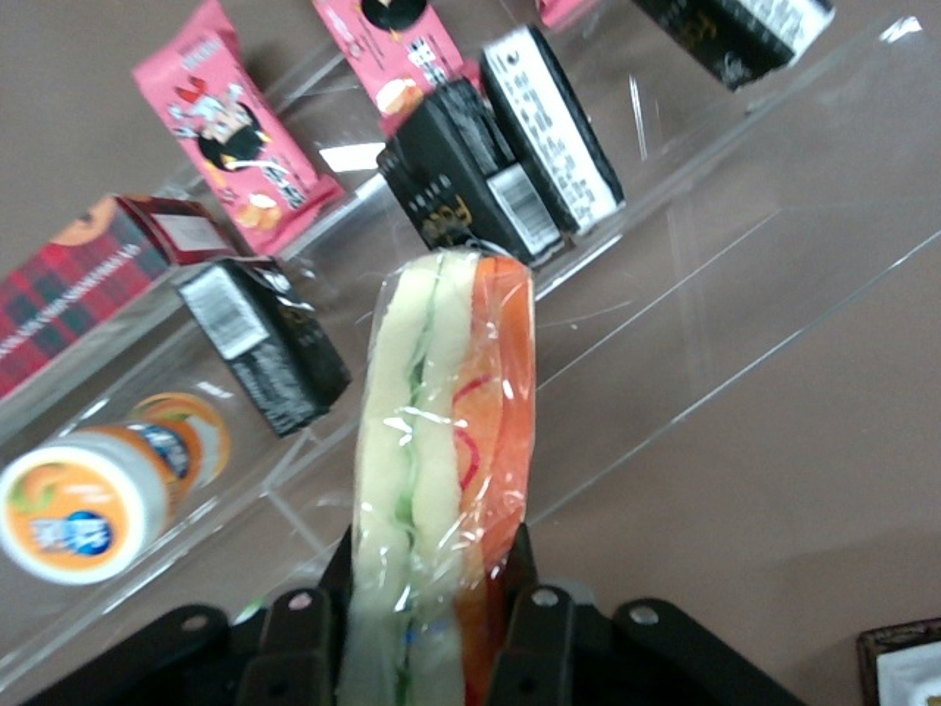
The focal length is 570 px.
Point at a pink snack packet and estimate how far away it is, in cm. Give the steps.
Location: (228, 125)
Opposite edges: (191, 159), (270, 107)
Apparent span = √((270 − 191)² + (159 − 107)²) = 95 px
Real span ≈ 4.8 cm
Distance from the camera = focal length × real span / apparent span = 570 × 4.8 / 95 = 28.8 cm
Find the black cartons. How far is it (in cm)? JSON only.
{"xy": [471, 183], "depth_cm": 21.1}
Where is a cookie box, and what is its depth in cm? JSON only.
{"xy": [88, 286], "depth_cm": 24.9}
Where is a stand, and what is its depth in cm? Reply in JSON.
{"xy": [706, 294], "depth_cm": 36.0}
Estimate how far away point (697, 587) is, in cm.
39.7
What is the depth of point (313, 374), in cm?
23.0
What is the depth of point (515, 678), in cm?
7.9
